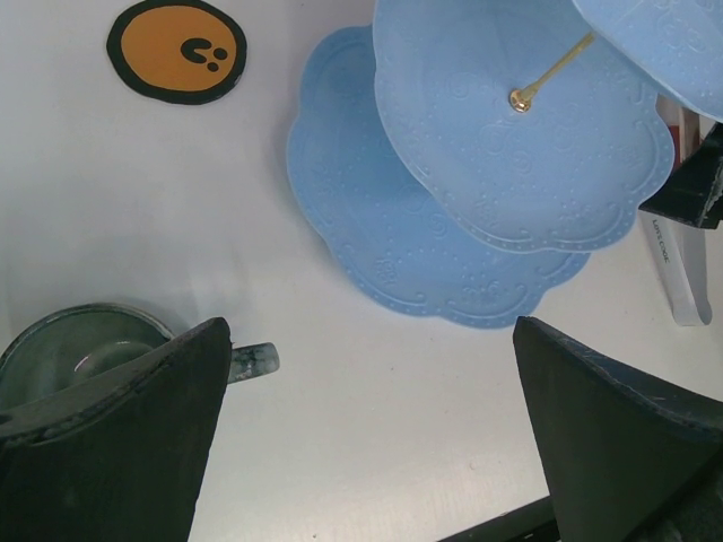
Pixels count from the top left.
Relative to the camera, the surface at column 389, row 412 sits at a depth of 34 centimeters.
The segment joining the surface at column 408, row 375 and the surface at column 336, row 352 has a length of 6 centimeters.
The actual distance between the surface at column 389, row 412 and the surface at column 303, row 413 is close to 6 centimeters.
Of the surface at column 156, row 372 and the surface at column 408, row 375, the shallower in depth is the surface at column 156, row 372.
